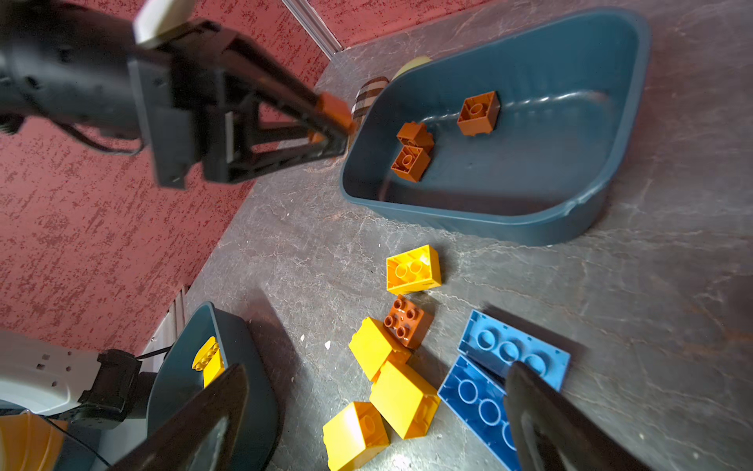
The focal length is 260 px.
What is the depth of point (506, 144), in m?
0.257
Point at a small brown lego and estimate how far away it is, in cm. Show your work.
Location: (409, 321)
Edges: (390, 312), (425, 335)
Size in pixels = √((425 - 390)² + (335 - 312)²) = 42 px
Real size ≈ 3.5 cm
Distance from the camera = focal length × real size / size in pixels = 260 × 3.5 / 42 = 21.7 cm
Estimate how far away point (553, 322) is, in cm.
18.1
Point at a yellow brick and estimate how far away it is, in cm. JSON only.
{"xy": [404, 398], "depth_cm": 19.3}
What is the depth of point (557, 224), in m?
0.159
